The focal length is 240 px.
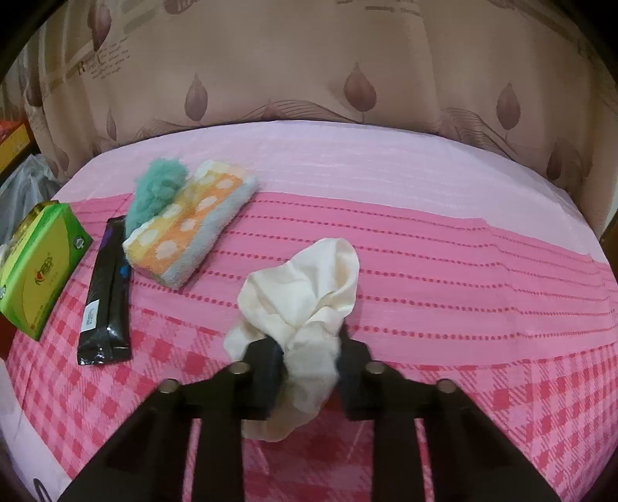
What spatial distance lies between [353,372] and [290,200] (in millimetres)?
159

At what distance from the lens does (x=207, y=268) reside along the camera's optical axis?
0.16 meters

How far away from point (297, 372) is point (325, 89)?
0.37m

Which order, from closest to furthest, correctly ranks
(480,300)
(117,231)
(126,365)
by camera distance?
(126,365)
(480,300)
(117,231)

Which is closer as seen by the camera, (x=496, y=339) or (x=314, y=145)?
(x=496, y=339)

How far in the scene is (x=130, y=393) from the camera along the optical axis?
0.317 feet

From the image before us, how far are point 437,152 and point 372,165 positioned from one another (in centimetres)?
11.8

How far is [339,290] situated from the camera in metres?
0.10

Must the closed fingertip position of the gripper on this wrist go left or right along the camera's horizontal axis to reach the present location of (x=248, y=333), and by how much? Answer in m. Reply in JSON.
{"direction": "left", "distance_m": 0.030}

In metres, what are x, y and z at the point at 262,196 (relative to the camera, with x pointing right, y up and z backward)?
(-0.042, 0.059, -0.208)

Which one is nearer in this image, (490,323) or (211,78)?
(490,323)

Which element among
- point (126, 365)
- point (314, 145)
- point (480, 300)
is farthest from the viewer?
point (314, 145)

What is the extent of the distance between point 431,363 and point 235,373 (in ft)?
0.33

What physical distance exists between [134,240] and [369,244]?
170 millimetres

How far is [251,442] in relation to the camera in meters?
0.09

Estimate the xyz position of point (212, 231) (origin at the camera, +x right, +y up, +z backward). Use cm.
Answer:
(-7.0, 2.2, -16.2)

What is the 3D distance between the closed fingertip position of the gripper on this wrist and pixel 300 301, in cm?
3.5

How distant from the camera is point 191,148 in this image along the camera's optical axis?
11.89 inches

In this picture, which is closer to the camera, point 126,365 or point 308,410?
point 308,410

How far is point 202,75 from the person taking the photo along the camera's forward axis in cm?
28.0

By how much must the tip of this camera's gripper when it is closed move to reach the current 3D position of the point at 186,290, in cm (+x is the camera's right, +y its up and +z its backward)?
(-8.4, 1.7, -1.7)

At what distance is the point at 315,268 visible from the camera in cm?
10.5

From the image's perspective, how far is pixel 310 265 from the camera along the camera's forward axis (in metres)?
0.11

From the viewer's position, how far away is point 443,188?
21.6cm

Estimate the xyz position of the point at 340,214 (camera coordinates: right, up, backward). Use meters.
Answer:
(0.026, 0.038, -0.188)

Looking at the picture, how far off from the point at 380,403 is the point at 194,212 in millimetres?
168

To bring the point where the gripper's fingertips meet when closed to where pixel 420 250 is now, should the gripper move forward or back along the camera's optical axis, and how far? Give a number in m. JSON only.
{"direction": "forward", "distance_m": 0.033}
